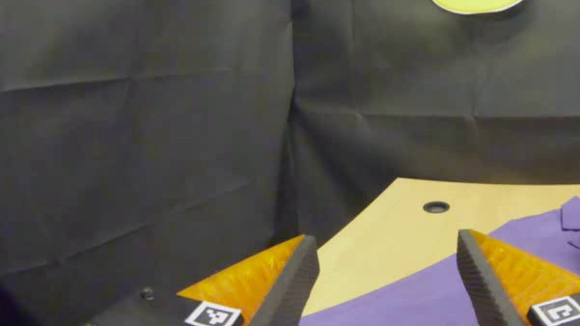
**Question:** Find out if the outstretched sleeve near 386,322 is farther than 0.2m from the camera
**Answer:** yes

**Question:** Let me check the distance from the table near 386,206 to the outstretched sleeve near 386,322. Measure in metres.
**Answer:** roughly 0.341m

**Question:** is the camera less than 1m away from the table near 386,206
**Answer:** yes

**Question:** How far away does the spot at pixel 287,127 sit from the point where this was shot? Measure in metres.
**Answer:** roughly 1.152m

